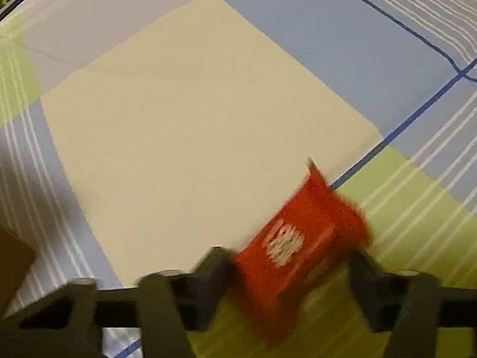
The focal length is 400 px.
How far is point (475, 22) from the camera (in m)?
0.247
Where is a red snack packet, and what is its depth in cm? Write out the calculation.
Pixel: (315, 229)
Endpoints: (244, 312), (342, 198)
Size in the image = √((342 - 244)² + (312 - 198)²) = 150 px
Actual size ≈ 6.0 cm
Distance from the camera = focal length · actual size / size in the image = 400 · 6.0 / 150 = 16.0 cm
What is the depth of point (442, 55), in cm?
22.9
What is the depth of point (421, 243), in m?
0.169
